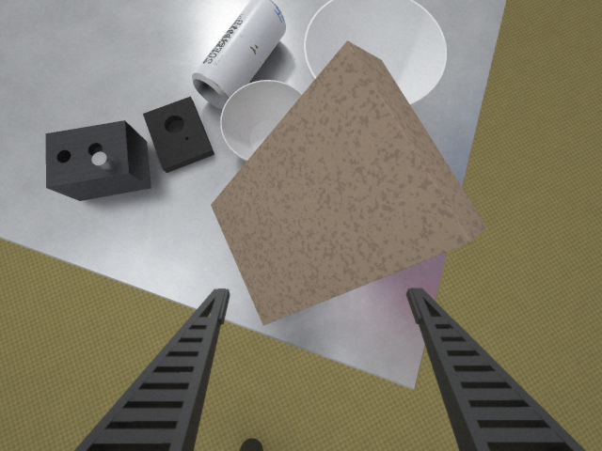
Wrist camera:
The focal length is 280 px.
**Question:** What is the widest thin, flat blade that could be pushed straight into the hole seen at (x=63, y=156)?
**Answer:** ~1.5cm

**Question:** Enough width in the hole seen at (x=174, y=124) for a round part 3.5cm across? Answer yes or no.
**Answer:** no

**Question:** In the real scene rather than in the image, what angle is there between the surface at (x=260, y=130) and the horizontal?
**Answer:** ~1 deg

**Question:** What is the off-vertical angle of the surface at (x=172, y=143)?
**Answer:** ~90 deg

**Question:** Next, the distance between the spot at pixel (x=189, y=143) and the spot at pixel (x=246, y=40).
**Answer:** ~13.5cm

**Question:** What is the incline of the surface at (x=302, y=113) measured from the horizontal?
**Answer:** ~48 deg

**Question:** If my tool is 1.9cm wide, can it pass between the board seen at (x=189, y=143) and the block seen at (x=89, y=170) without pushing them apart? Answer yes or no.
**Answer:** no

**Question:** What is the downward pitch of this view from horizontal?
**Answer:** ~78 deg

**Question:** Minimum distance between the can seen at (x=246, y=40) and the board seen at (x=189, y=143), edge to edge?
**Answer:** ~1.3cm

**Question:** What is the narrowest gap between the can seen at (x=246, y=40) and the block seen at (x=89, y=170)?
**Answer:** ~8.6cm

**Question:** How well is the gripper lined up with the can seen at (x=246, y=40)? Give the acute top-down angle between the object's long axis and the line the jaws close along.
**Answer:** ~59 deg

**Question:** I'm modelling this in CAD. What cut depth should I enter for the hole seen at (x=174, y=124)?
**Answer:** ~1.0cm

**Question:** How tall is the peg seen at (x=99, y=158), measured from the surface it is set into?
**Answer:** ~1.5cm

